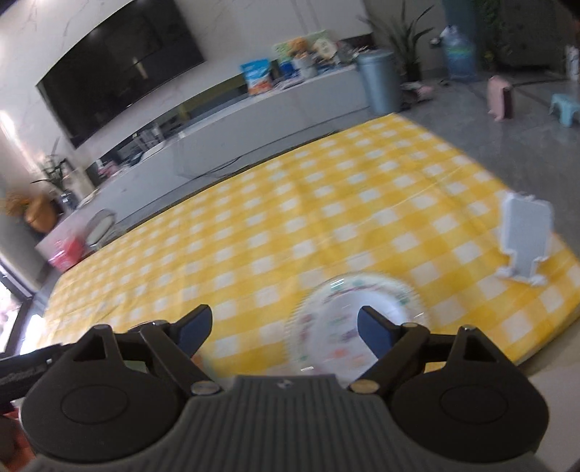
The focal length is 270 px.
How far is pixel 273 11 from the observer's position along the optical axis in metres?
1.299

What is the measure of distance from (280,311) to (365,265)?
12.0cm

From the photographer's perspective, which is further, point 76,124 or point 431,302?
point 76,124

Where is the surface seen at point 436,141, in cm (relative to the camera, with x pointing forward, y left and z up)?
(44.9, -29.8, 20.4)

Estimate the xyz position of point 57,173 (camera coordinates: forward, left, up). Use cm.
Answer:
(157.5, 186.4, 58.1)

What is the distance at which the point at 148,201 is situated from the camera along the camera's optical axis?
178.6 centimetres

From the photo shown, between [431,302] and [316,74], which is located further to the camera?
[316,74]

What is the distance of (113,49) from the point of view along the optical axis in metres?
1.160

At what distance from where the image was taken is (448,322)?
236mm

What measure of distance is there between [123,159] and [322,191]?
1.951 m

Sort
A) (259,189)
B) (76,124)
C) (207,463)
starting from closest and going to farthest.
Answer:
(207,463) < (259,189) < (76,124)

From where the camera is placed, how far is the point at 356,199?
0.414m

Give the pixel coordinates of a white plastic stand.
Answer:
(522, 242)

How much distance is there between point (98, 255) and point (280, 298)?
628mm

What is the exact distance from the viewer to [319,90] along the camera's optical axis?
1.512 m

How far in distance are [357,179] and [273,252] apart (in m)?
0.194

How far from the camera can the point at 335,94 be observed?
1543 mm

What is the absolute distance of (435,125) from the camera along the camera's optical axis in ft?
4.043
